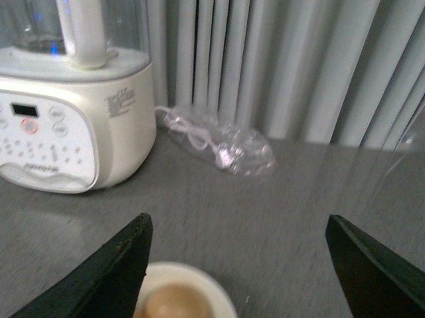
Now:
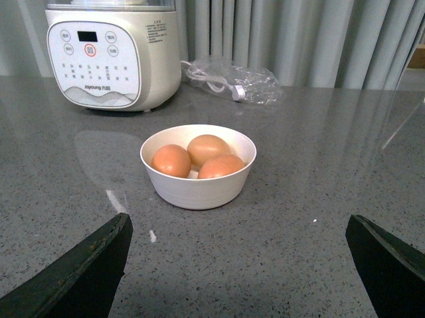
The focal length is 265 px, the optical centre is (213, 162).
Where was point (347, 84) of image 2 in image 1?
[344, 139]
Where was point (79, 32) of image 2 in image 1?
[13, 105]
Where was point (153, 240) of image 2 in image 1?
out of view
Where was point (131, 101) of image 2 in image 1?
[86, 186]
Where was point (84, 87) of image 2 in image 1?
[23, 165]
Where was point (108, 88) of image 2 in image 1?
[55, 170]
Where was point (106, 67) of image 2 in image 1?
[52, 147]
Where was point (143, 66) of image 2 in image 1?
[101, 147]
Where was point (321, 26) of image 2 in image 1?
[320, 78]
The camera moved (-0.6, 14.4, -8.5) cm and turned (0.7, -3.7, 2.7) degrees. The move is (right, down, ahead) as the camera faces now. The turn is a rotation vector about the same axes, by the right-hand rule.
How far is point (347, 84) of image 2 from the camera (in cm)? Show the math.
Same point in image 1: (344, 139)
Lens distortion: small
Corrected for the turn = (344, 139) rotated by (-0.7, 3.7, -2.7) degrees = (365, 135)
Shift in y = 135 - 84 = 51 px
Pixels from centre = 135 - 162 = -27 px
Depth = (focal length × move down - pixels from centre × move ahead) / shift = (265 × 14.4 - (-27) × (-8.5)) / 51 = (3816 - 229.5) / 51 = 3586.5 / 51 = 70.3 cm
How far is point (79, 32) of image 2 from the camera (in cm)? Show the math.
Same point in image 1: (13, 105)
Lens distortion: small
Corrected for the turn = (13, 105) rotated by (-0.7, 3.7, -2.7) degrees = (37, 119)
Shift in y = 119 - 32 = 87 px
Pixels from centre = 119 - 162 = -43 px
Depth = (focal length × move down - pixels from centre × move ahead) / shift = (265 × 14.4 - (-43) × (-8.5)) / 87 = (3816 - 365.5) / 87 = 3450.5 / 87 = 39.7 cm
